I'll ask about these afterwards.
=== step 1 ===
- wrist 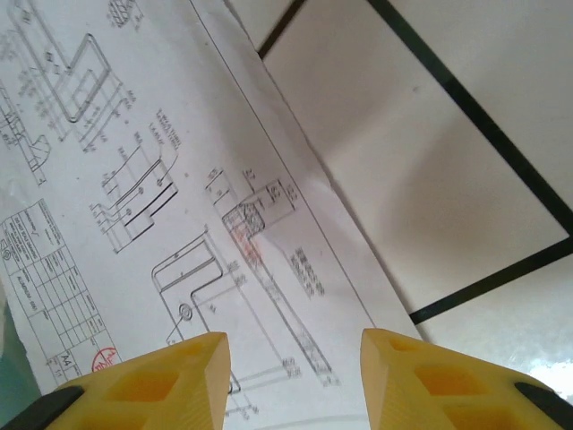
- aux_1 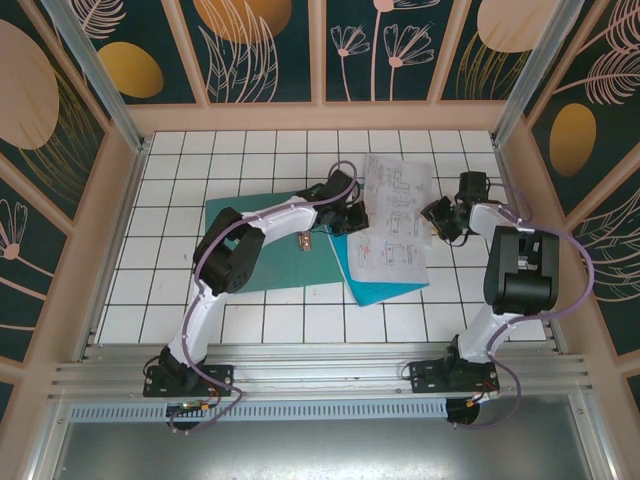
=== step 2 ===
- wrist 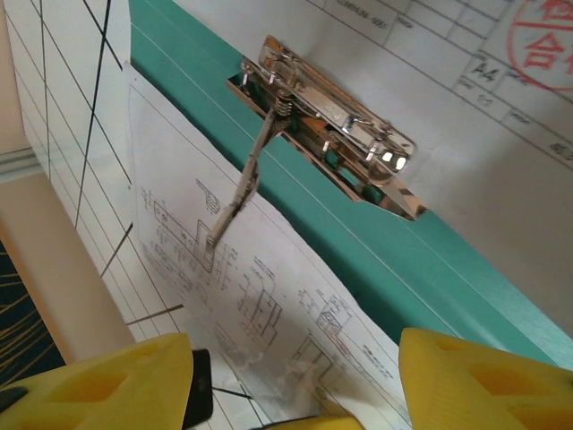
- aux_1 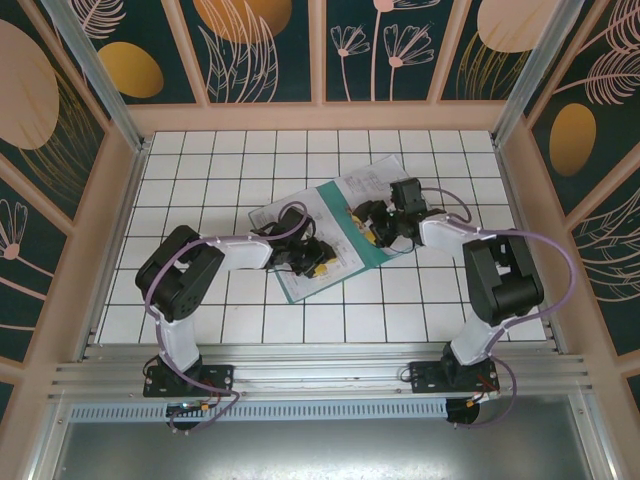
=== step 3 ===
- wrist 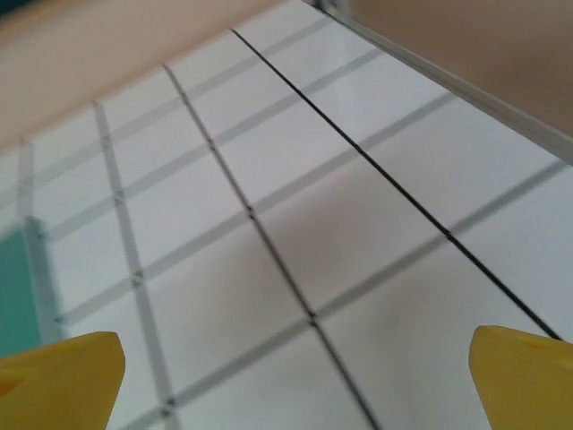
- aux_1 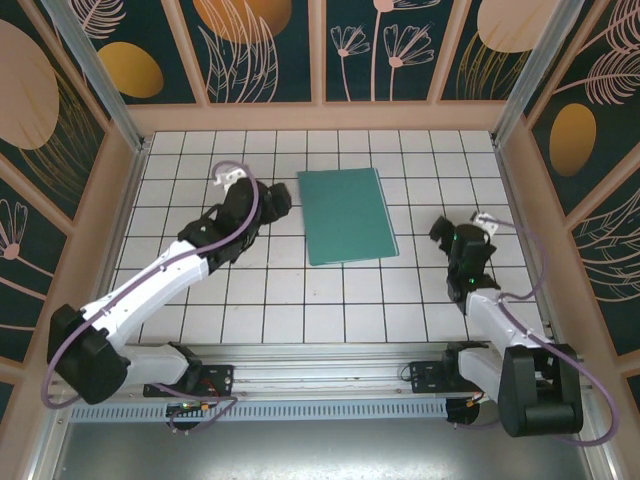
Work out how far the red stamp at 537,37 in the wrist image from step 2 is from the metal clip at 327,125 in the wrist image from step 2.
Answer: ~2.7 inches
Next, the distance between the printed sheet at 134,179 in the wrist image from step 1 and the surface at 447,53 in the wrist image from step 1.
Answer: ~5.6 inches
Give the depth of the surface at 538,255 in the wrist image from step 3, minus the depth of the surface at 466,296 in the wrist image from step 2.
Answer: 3.1 inches
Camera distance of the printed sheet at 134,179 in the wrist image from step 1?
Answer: ~6.8 inches
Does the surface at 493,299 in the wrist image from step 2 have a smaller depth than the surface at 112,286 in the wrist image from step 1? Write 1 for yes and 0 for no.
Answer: 1
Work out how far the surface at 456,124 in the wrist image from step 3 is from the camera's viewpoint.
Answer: ~10.7 inches
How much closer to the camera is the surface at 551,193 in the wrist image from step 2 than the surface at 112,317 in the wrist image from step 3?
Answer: 6.4 inches
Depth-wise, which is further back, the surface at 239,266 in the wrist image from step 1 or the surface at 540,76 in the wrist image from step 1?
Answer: the surface at 239,266 in the wrist image from step 1
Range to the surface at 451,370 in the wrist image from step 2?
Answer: ~2.6 inches
